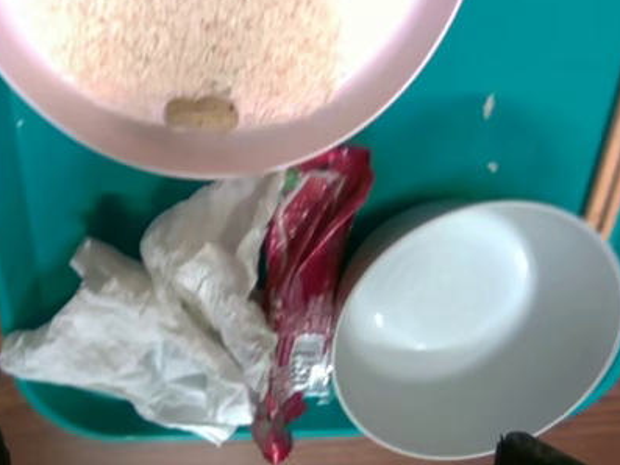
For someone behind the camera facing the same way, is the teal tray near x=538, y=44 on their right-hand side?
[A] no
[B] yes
[B] yes

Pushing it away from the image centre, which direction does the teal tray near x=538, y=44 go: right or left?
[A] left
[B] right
[B] right

